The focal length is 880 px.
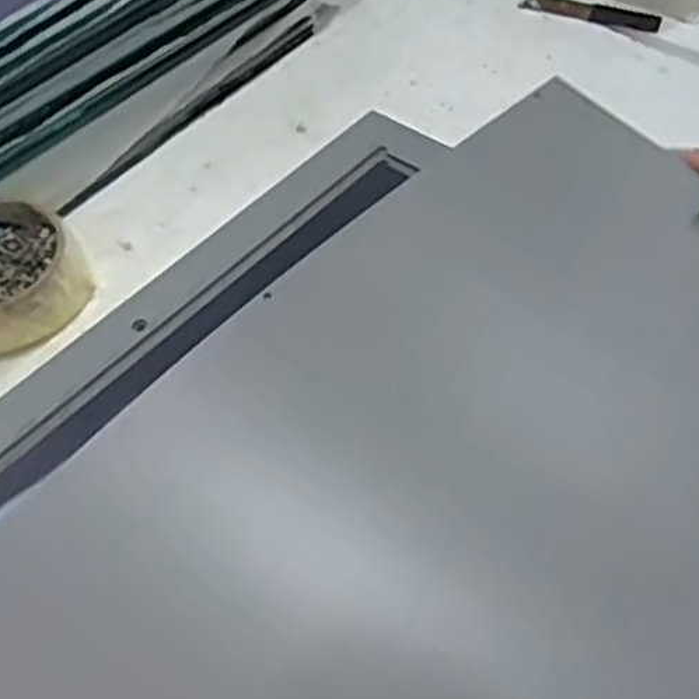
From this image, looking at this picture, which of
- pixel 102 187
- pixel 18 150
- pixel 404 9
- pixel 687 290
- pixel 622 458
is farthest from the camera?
pixel 404 9

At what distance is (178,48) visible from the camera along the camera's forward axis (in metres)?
0.571

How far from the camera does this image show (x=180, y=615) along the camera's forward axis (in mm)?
409

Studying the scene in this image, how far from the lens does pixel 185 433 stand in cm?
42.2

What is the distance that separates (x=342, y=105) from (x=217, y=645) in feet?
1.181

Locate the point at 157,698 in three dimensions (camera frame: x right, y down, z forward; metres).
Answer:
(-0.082, 0.150, 0.395)

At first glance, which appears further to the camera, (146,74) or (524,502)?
(146,74)

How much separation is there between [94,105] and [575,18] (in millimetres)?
351

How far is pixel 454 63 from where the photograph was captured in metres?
0.611

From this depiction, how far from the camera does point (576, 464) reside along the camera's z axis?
1.298ft

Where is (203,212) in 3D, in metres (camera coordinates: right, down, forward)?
(-0.088, -0.084, 0.545)

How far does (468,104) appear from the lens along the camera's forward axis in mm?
590

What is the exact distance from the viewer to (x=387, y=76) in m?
0.612

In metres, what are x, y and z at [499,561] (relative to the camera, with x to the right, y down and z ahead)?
(0.070, 0.098, 0.407)

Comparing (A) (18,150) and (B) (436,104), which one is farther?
(B) (436,104)

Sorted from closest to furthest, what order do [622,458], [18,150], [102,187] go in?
[622,458] < [18,150] < [102,187]

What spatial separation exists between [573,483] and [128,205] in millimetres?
329

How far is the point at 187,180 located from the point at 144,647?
0.292m

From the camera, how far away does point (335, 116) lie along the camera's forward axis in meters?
0.594

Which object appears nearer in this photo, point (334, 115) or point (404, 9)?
point (334, 115)

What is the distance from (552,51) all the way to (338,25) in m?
0.163

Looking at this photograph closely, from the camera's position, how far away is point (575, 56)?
2.008 feet

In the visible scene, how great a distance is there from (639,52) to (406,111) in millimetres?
180
